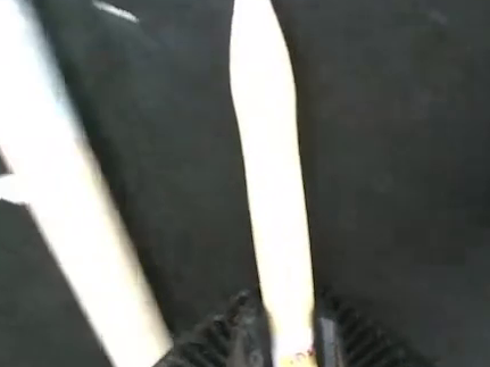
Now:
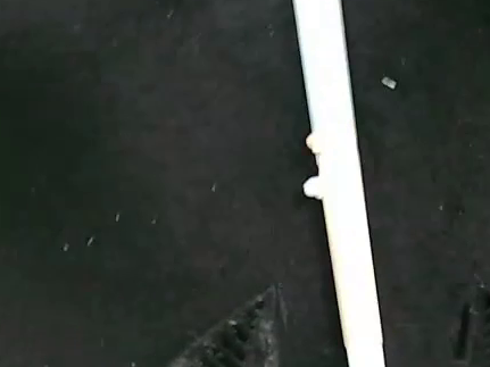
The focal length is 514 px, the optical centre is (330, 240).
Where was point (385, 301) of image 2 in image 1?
[179, 323]
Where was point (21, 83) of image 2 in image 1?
out of view
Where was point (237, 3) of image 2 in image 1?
out of view
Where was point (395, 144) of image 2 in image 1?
[138, 117]
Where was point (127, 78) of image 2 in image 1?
out of view
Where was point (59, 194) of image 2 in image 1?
out of view
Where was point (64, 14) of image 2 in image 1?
out of view
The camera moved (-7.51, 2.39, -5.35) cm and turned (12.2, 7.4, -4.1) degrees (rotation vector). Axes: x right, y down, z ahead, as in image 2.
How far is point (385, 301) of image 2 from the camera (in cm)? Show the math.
Same point in image 1: (179, 323)
Lens distortion: small
Without the rotation = (179, 323) rotated by (-12.2, -7.4, 4.1) degrees = (81, 434)
Shift in x = 81 − 385 = -304 px
Pixels from centre = 81 − 330 = -249 px
Depth = (focal length × move right − pixels from centre × move ahead) / shift = (514 × (-7.51) − (-249) × (-5.35)) / (-304) = (-3860.14 − 1332.15) / (-304) = -5192.29 / (-304) = 17.1 cm
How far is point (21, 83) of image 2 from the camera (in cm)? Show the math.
Same point in image 1: out of view, so can't triangulate
Depth by eye ≈ 14.5 cm
